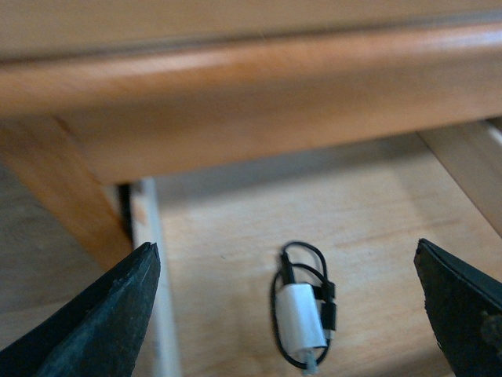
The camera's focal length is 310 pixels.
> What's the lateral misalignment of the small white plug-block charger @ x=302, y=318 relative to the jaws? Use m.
It comes to 0.029 meters right.
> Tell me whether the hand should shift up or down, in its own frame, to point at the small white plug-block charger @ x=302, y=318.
It's down.
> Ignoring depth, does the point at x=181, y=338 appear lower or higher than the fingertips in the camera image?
In the camera image, the point at x=181, y=338 appears lower than the fingertips.
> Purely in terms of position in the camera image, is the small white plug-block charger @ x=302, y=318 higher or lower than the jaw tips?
The small white plug-block charger @ x=302, y=318 is lower in the camera image.
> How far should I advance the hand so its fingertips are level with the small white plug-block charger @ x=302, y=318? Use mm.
About 80 millimeters along the axis.
